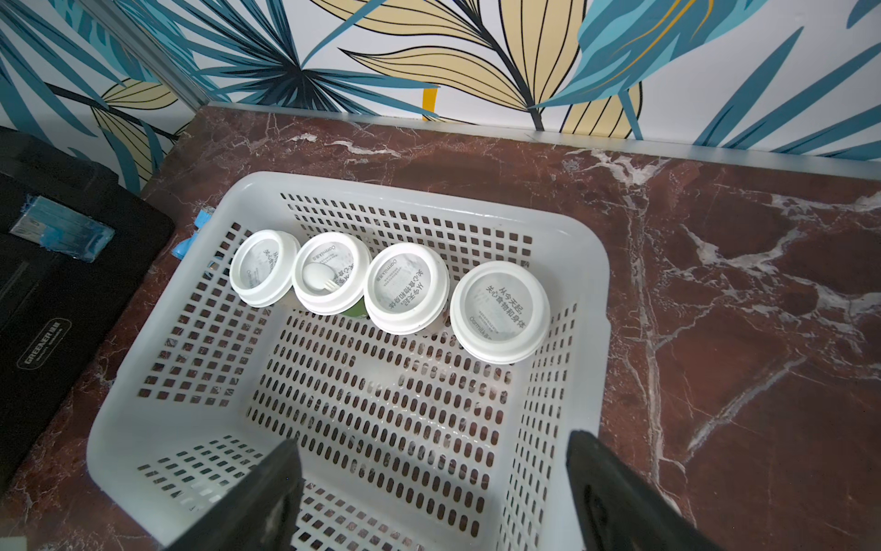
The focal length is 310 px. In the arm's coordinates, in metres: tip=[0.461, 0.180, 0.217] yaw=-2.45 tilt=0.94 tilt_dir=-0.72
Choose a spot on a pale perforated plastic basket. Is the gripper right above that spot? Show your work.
Pale perforated plastic basket: pixel (432, 437)
Going straight down, the gripper lands at: (484, 440)
Error right in the picture ≈ -0.045 m
Error up in the picture ≈ 0.002 m
Picture right, in the arm's axes = (cos(yaw), sin(yaw)) = (cos(-2.45), sin(-2.45)) = (-0.770, -0.638)
Picture up, in the arm's axes = (-sin(yaw), cos(yaw)) = (0.638, -0.770)
Move = error right · picture right + error up · picture up = -0.045 · (-0.770, -0.638) + 0.002 · (0.638, -0.770) = (0.036, 0.027) m
New position = tip + move = (0.461, 0.180) + (0.036, 0.027) = (0.497, 0.207) m
Distance to move = √(0.036² + 0.027²) = 0.045 m
Lined up (within 0.02 m)? 0.045 ≥ 0.02, so no
